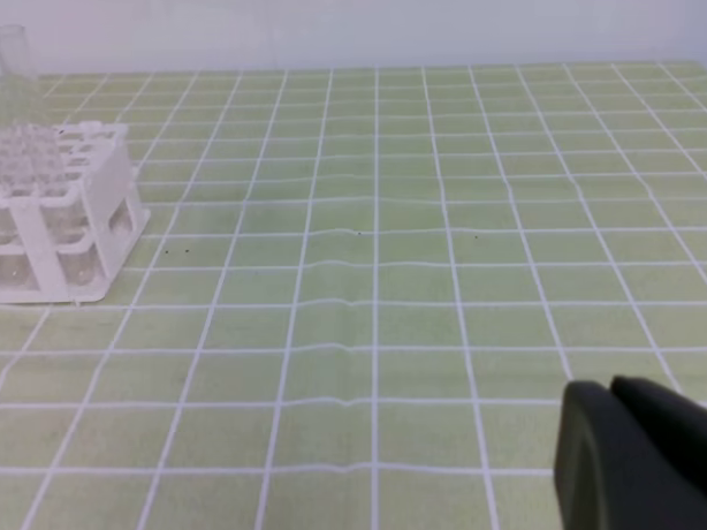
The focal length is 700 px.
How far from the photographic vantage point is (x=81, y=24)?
0.752 meters

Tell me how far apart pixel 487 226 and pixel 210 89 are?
0.369m

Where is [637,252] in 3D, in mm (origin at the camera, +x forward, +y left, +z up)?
(435, -173, 7)

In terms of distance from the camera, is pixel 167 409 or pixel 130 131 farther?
pixel 130 131

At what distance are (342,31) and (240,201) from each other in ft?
1.028

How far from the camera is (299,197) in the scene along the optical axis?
50.9cm

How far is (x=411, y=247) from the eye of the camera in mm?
449

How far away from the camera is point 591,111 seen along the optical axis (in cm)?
62.8

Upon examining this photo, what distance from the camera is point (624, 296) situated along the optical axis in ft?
1.306

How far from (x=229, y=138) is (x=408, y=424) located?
1.187 ft

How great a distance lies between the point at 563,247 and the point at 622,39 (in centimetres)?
39.4

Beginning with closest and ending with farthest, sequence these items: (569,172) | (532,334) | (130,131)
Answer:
(532,334) < (569,172) < (130,131)

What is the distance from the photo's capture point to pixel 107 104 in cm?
68.7

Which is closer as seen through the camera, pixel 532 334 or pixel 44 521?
pixel 44 521

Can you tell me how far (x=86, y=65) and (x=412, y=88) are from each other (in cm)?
36.2

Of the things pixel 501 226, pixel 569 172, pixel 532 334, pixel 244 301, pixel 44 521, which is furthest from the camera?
pixel 569 172

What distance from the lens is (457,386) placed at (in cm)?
34.0

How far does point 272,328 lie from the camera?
1.256 feet

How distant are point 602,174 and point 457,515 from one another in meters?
0.329

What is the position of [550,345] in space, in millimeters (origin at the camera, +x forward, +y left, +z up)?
(364, -102, -41)

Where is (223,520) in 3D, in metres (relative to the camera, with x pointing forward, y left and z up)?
(0.280, 0.052, -0.103)

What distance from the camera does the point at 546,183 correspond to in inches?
20.24
